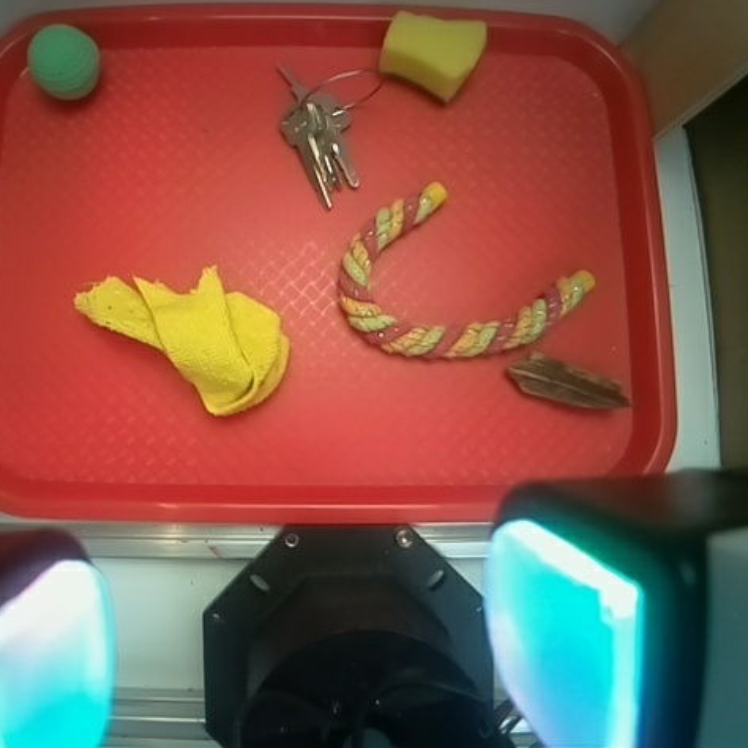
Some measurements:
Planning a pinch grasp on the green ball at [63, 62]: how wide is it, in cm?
It measures about 4.2 cm.

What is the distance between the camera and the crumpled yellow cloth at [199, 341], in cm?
Close to 25.0 cm.

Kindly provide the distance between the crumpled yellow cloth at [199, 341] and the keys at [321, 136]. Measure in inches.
Approximately 5.9 in.

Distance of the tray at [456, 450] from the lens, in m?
Approximately 0.294 m.

